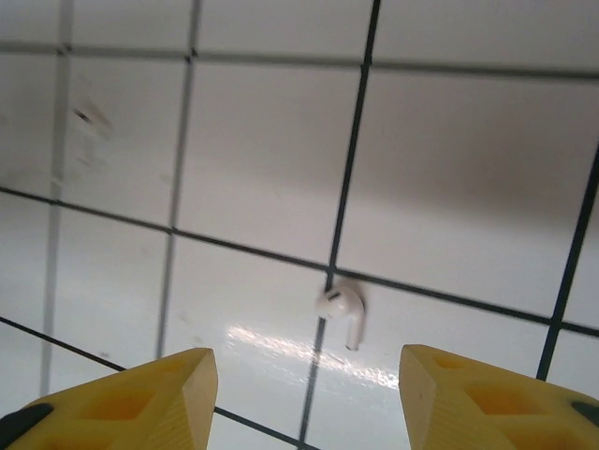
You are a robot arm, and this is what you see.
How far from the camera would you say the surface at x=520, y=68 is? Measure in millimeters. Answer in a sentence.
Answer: The range from the camera to the surface at x=520, y=68 is 152 millimeters.
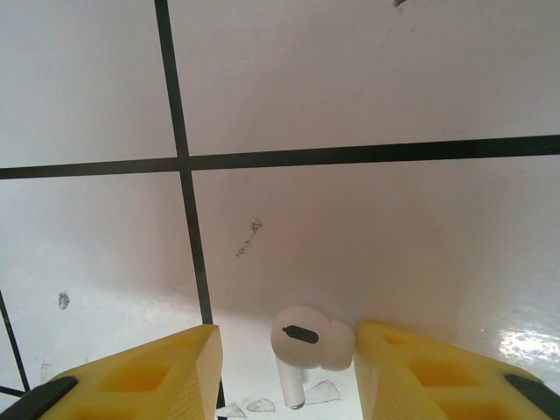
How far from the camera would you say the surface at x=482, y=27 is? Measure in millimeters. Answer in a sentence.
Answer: The range from the camera to the surface at x=482, y=27 is 68 millimeters.
